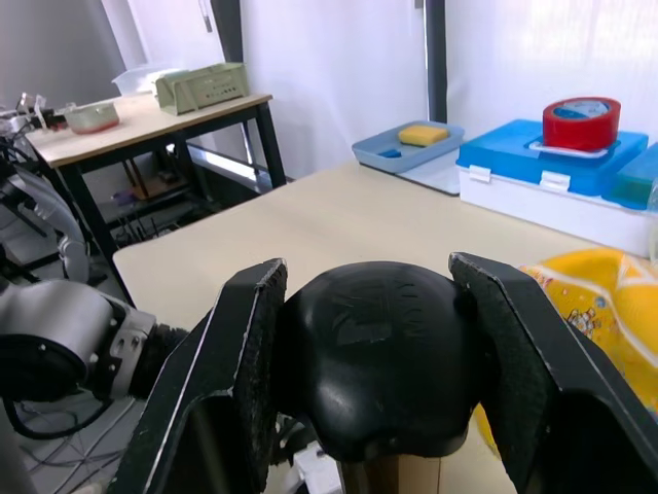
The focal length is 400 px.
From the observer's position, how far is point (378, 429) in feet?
0.207

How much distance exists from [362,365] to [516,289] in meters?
0.031

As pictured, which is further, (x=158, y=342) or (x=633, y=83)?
(x=633, y=83)

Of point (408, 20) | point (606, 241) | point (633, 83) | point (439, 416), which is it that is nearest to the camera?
point (439, 416)

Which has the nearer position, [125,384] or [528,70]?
[125,384]

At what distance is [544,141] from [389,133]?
0.388m

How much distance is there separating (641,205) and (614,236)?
0.050 metres

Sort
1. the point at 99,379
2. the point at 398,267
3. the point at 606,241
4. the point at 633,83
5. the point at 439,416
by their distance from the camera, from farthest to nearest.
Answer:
the point at 633,83
the point at 606,241
the point at 99,379
the point at 398,267
the point at 439,416

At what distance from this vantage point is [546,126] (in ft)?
1.945

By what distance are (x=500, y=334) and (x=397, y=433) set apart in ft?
0.084

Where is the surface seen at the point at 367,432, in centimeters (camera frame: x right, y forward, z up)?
(0.6, 6.3, -2.9)

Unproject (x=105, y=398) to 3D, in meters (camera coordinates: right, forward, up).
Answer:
(-0.167, 0.300, -0.115)

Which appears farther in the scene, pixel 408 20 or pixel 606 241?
pixel 408 20

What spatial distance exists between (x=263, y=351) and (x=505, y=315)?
4.3 cm

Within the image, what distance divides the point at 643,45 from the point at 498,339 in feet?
2.850

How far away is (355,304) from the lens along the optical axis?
7.8cm

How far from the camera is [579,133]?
0.557 metres

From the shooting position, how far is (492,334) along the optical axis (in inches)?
2.94

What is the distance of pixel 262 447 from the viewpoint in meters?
0.068

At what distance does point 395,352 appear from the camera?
0.069 metres

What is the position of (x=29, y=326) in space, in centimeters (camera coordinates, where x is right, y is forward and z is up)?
(-20.0, 26.8, -5.4)

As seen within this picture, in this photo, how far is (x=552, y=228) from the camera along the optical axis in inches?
22.51

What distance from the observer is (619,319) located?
0.262 meters
